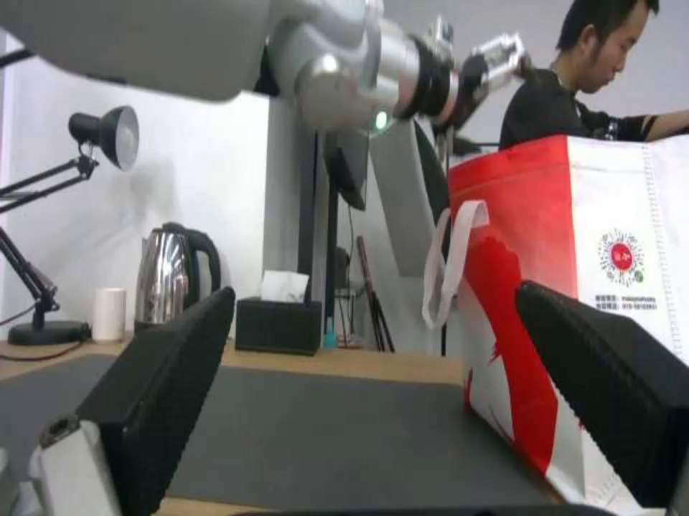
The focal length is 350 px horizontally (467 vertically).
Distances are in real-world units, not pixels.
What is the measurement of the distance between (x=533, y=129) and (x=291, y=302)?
34.75 inches

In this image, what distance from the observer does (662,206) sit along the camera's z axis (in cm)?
34.8

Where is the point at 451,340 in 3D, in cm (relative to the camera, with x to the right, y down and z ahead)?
(88.9, 51.7, 294.4)

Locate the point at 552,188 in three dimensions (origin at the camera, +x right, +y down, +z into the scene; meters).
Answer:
(0.210, -0.053, 0.354)

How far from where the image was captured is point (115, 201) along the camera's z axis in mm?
1035

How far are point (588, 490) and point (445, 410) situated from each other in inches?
10.14

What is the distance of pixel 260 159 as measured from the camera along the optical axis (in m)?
0.982

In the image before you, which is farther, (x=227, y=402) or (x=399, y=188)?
(x=399, y=188)

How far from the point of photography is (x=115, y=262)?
1.033 meters

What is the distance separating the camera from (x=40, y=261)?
1.062 meters

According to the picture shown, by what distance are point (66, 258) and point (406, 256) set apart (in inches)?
62.81

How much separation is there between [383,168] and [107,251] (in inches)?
53.98

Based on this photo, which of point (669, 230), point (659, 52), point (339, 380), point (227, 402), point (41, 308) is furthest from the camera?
point (659, 52)

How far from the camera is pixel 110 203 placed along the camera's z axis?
1037mm

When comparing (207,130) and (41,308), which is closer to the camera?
(41,308)

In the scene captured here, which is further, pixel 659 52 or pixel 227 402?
pixel 659 52

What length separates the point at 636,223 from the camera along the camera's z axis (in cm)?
34.4

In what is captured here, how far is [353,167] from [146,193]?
2.064 ft

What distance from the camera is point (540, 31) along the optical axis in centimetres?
303.3

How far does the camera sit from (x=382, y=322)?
3.019m

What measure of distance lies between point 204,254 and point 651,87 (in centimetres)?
367.3

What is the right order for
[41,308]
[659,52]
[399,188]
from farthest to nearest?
[659,52] → [399,188] → [41,308]

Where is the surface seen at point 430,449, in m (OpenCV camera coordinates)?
(0.105, 0.179, 0.435)
